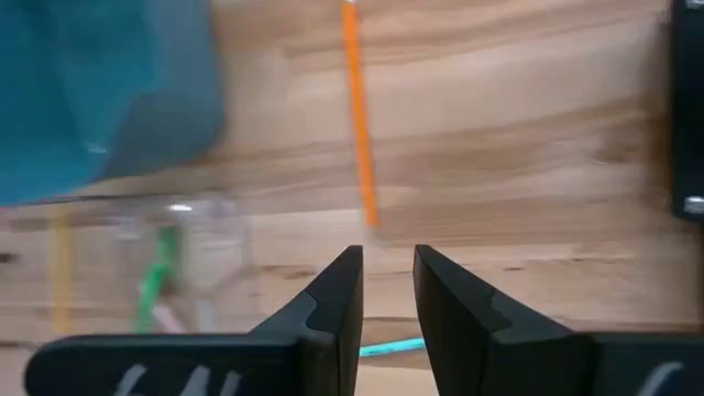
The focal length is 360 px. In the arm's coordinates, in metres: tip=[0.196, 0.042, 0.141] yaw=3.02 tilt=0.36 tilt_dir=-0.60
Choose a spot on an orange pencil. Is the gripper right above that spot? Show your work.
Orange pencil: at (360, 116)
Where the gripper would land: (444, 183)
Error right in the picture ≈ -0.063 m
Error up in the picture ≈ 0.048 m
Picture right, in the arm's axes = (cos(yaw), sin(yaw)) = (cos(3.02), sin(3.02)) = (-0.993, 0.121)
Picture up, in the arm's axes = (-sin(yaw), cos(yaw)) = (-0.121, -0.993)
Move = error right × picture right + error up × picture up = -0.063 × (-0.993, 0.121) + 0.048 × (-0.121, -0.993) = (0.057, -0.055) m
Goal = tip + move = (0.196, 0.042) + (0.057, -0.055) = (0.253, -0.013) m
Length of the move = √(0.057² + (-0.055)²) = 0.079 m
Lined up (within 0.02 m)? 0.079 ≥ 0.02, so no
